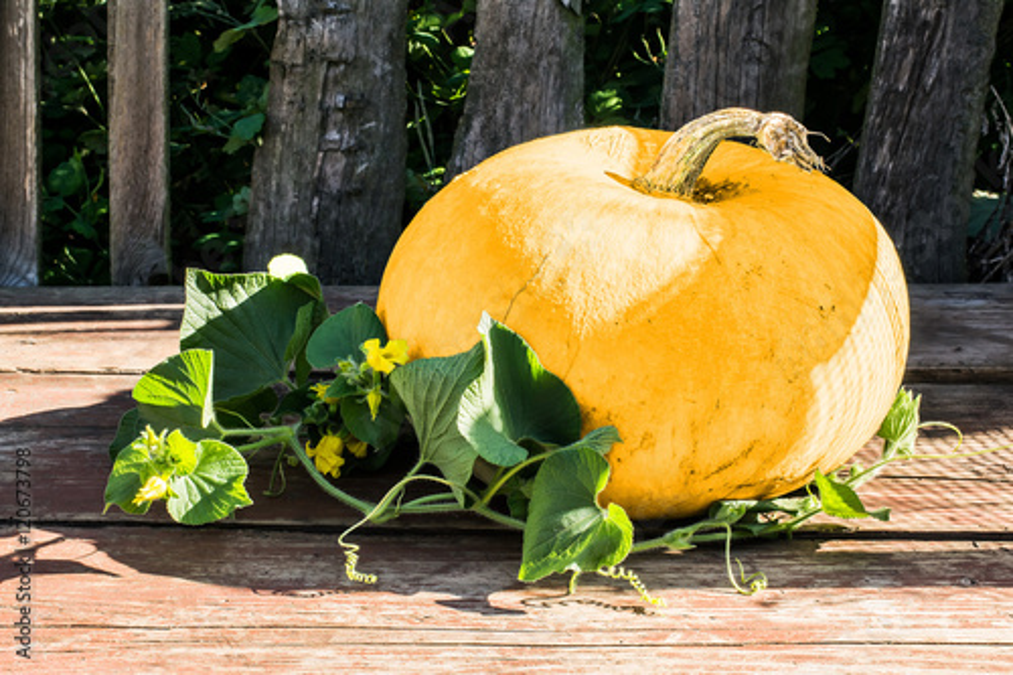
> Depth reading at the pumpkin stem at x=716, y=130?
1135 millimetres
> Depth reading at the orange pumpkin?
1056 millimetres
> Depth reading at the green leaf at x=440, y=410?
1051 millimetres
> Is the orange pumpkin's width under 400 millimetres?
yes
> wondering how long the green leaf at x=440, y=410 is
94 millimetres
